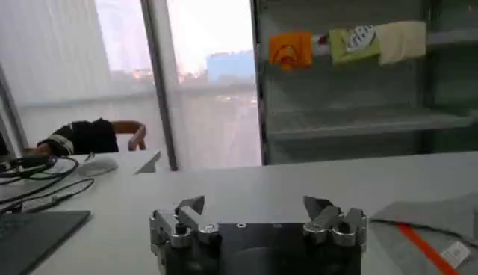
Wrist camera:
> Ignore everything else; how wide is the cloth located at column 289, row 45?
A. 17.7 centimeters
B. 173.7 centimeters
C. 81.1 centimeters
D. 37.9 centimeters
A
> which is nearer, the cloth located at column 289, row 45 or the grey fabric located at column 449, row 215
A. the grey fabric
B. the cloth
A
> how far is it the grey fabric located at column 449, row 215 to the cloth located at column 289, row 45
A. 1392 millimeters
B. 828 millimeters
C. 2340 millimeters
B
